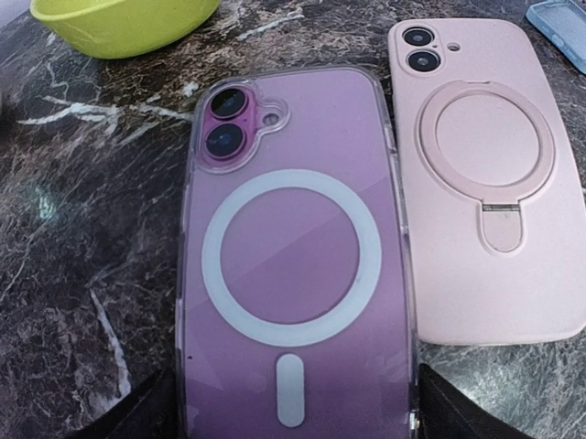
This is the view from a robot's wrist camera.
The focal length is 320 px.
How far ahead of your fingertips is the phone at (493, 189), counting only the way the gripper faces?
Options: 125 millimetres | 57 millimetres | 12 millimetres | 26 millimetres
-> 26 millimetres
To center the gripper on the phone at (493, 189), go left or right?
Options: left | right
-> right
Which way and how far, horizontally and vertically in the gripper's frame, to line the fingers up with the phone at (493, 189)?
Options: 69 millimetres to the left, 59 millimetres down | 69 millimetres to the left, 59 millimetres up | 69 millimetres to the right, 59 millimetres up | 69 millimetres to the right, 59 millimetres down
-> 69 millimetres to the right, 59 millimetres up
